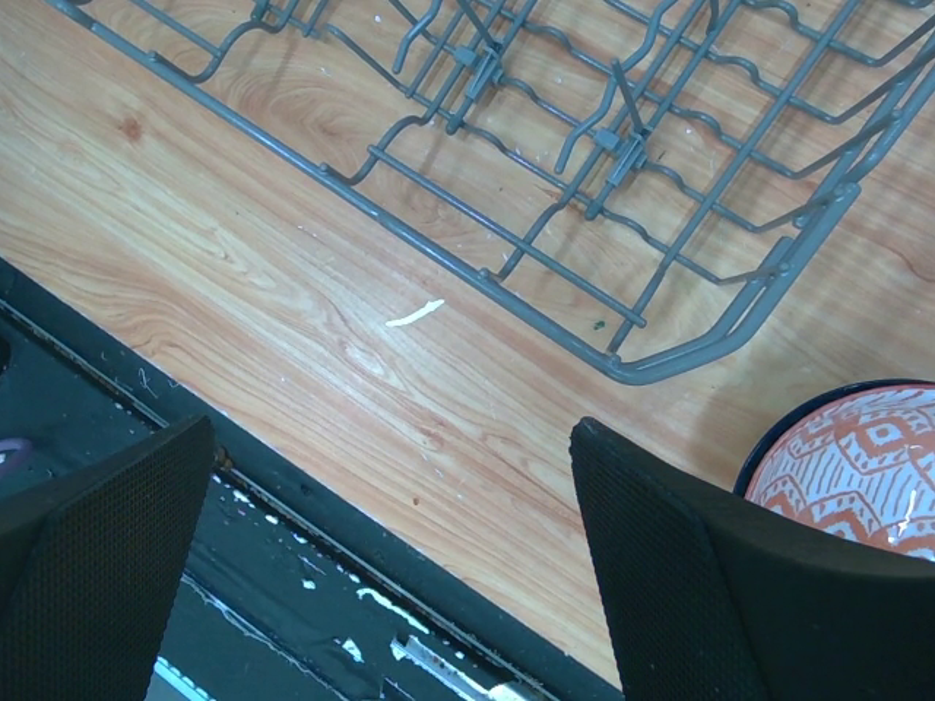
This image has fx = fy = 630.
Measure the gap from the fingertips to the orange patterned bowl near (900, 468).
Options: 40.7 cm | 24.4 cm | 67.9 cm

24.4 cm

